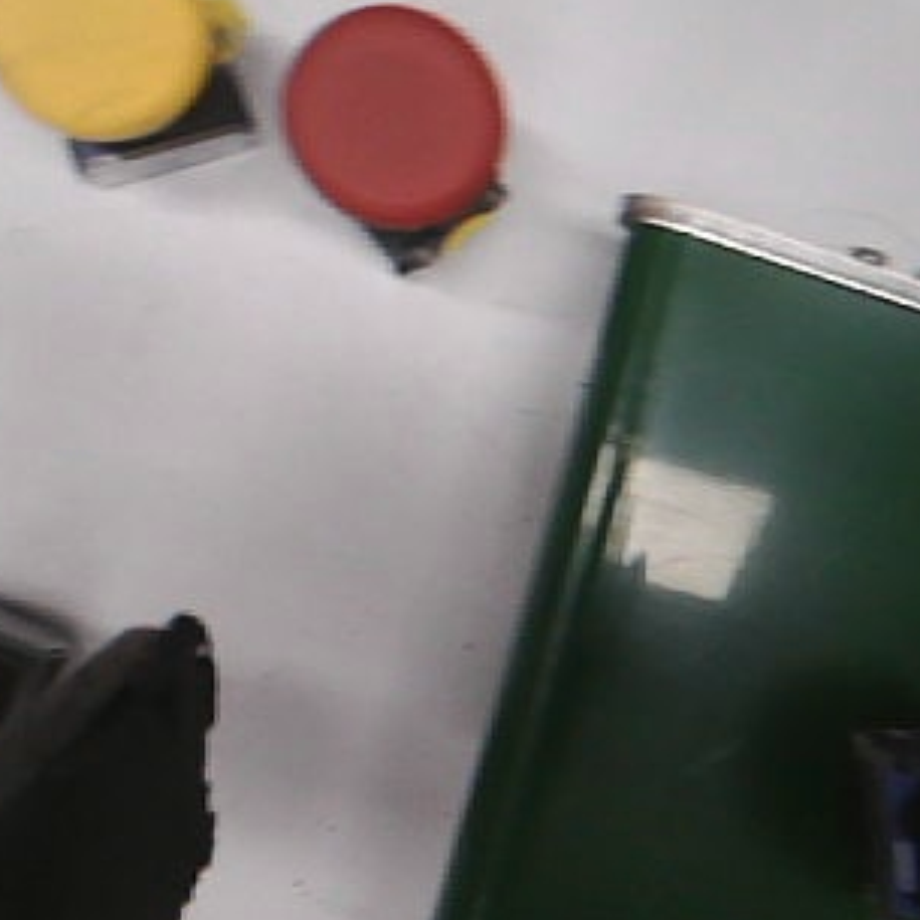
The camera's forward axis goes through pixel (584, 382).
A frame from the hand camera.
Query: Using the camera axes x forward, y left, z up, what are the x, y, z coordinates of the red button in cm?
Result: (25.2, 3.2, 4.4)
